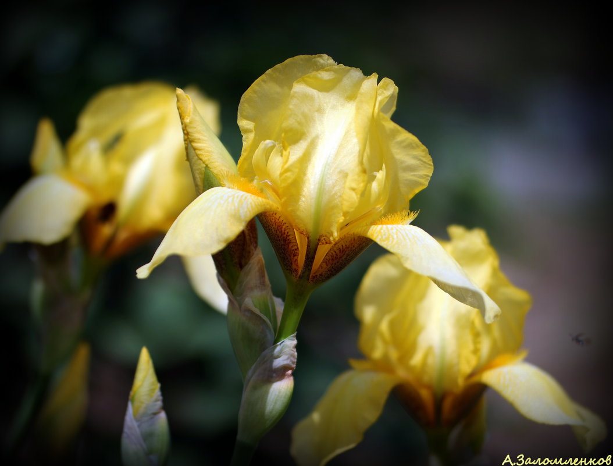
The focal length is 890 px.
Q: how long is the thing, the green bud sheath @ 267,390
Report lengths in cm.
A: About 3.2 cm.
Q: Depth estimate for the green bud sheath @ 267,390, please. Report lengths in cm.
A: About 24.9 cm.
